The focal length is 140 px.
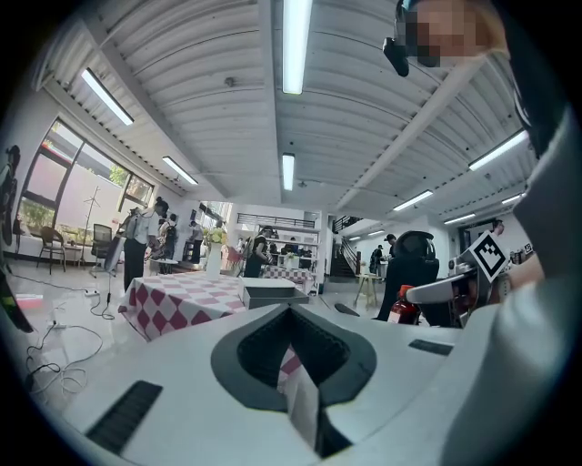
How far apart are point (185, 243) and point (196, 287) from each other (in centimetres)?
513.4

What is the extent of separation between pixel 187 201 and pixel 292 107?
4928mm

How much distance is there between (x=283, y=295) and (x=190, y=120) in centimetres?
296.2

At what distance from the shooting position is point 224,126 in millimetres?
1861

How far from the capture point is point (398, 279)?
584mm

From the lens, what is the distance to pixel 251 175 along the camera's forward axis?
3.194m

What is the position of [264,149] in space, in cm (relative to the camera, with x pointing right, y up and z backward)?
(-54.8, 162.3, -242.5)

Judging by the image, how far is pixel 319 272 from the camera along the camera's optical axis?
399.5cm

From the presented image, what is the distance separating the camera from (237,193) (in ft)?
14.708

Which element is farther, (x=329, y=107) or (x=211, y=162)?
(x=211, y=162)

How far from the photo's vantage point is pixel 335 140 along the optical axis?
6.657 ft

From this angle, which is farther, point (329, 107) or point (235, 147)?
point (235, 147)

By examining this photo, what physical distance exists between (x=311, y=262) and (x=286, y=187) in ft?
8.037

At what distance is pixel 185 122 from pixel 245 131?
110.9 cm

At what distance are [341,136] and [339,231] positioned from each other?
372.2 centimetres

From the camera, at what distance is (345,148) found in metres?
2.178

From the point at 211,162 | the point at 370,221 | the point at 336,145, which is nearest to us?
the point at 336,145

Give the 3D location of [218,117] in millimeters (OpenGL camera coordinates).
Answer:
(-1176, 1840, -1665)

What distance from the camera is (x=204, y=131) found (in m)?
1.912

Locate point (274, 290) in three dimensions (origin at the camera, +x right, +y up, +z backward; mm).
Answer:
(-81, -261, -587)

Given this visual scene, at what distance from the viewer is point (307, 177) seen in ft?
10.843

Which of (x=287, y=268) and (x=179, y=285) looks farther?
(x=287, y=268)

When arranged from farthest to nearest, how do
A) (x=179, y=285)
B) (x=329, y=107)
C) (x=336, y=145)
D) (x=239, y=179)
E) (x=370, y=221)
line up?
(x=370, y=221), (x=239, y=179), (x=336, y=145), (x=329, y=107), (x=179, y=285)
